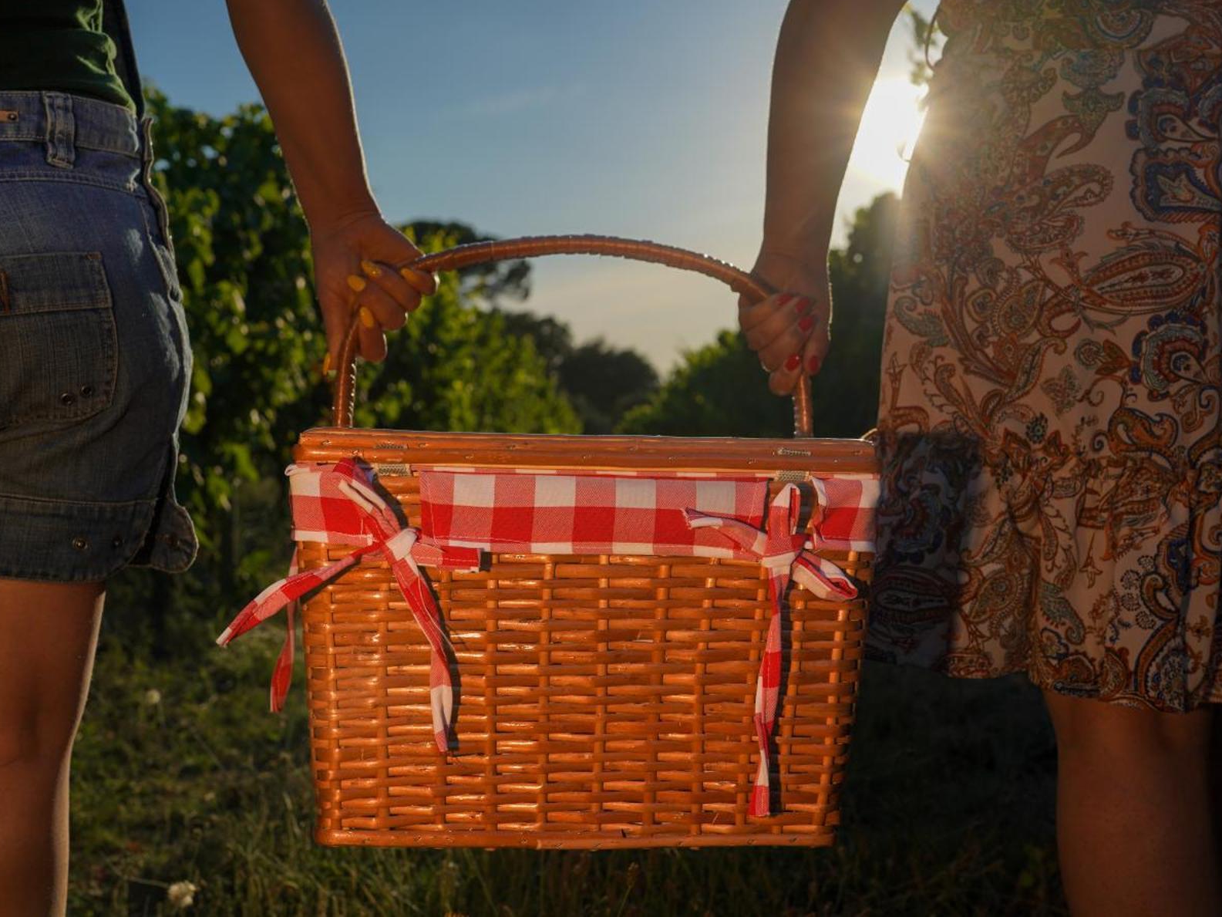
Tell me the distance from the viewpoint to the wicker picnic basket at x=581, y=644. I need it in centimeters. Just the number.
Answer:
125.2
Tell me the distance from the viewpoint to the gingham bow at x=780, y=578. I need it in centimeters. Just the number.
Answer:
124.1
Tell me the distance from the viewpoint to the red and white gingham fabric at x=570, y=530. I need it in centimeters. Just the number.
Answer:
122.6
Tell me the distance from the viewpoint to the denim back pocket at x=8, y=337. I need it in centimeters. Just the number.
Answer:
108.0
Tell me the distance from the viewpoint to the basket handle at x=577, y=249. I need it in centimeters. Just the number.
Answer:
134.3
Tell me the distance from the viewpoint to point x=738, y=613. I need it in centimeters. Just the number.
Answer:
126.1
